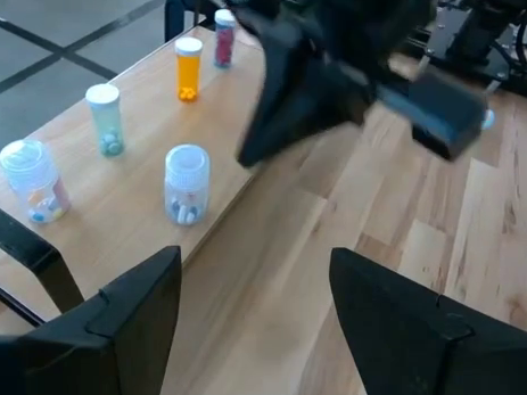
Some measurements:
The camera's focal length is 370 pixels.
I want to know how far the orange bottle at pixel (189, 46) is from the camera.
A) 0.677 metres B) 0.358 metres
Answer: B) 0.358 metres
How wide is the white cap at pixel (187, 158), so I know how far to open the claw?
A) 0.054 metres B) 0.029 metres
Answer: B) 0.029 metres
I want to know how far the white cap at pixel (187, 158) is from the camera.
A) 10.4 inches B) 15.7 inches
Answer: A) 10.4 inches
